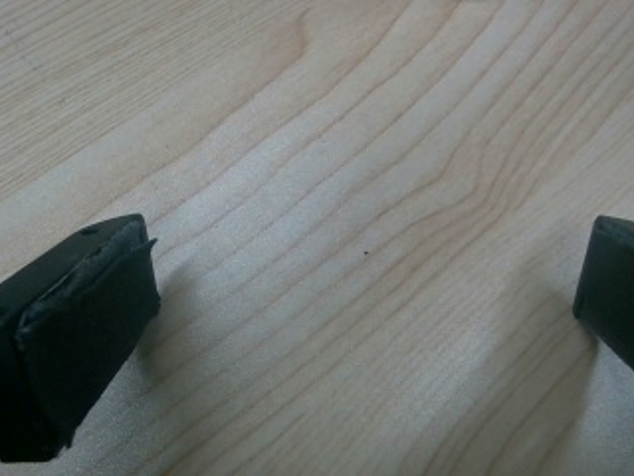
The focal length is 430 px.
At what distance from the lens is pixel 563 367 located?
8.8cm

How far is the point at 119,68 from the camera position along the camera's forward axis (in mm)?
123

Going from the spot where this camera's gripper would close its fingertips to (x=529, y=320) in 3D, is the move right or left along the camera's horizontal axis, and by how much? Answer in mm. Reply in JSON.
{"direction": "right", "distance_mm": 33}

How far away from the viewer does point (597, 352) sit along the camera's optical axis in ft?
0.293

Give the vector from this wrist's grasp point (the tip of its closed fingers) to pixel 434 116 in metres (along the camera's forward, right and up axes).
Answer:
(0.002, 0.017, 0.035)

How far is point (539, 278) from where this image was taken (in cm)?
9.6

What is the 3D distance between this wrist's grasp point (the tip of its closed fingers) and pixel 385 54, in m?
0.056

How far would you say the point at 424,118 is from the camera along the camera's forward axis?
0.113m

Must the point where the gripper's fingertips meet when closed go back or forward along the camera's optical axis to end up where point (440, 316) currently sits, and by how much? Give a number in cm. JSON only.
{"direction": "back", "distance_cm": 1.8}

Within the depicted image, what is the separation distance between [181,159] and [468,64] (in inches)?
3.28

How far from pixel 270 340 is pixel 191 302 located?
0.78 inches

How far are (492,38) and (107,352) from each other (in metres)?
0.126

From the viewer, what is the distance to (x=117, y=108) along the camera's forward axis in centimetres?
11.8

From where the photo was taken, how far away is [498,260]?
0.320 feet

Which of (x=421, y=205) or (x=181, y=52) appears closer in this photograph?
(x=421, y=205)

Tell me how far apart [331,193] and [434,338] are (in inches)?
1.63

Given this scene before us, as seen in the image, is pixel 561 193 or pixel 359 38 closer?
pixel 561 193

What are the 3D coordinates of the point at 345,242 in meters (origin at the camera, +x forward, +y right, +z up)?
(0.101, 0.007, -0.001)

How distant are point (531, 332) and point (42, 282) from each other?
0.091m

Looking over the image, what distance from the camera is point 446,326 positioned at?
0.303ft

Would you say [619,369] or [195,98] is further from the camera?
[195,98]

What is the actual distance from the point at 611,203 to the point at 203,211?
0.328 ft

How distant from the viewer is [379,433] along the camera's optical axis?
8.5 centimetres

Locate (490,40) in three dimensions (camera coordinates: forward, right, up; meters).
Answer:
(0.123, 0.051, 0.058)

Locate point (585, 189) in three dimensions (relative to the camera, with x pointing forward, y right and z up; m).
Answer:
(0.104, 0.067, 0.012)
